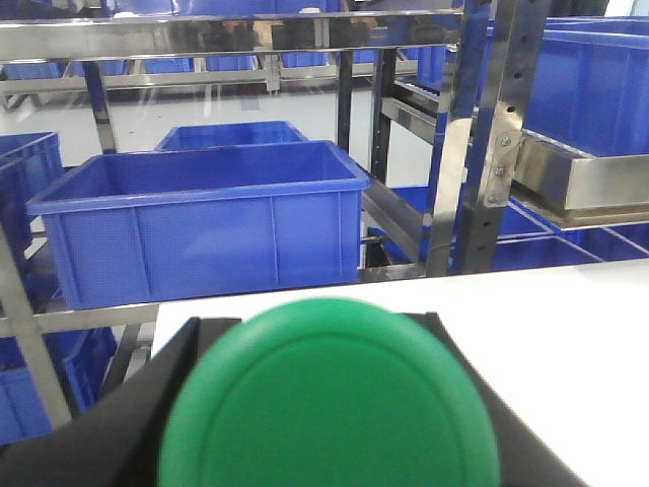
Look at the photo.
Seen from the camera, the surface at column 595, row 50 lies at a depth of 69.3 cm.
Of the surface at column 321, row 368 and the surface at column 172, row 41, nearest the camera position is the surface at column 321, row 368.
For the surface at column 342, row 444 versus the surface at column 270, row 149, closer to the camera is the surface at column 342, row 444.
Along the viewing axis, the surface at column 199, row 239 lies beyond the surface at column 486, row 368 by 15.1 cm.
